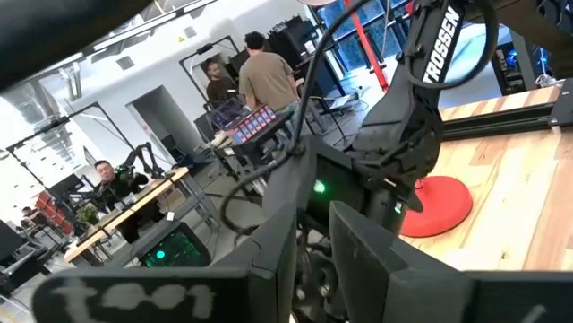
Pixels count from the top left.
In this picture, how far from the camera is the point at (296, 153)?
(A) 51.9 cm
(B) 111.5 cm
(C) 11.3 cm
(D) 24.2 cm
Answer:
(D) 24.2 cm
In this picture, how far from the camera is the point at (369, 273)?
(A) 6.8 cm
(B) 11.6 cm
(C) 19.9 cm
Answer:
(A) 6.8 cm
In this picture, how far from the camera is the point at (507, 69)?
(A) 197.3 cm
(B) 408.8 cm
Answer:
(A) 197.3 cm
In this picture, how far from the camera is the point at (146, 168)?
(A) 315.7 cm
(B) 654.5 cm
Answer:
(A) 315.7 cm
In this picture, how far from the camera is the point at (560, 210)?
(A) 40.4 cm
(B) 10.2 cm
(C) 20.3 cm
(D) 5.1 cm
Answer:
(A) 40.4 cm
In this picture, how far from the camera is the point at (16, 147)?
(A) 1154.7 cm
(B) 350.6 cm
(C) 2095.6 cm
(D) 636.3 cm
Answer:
(B) 350.6 cm
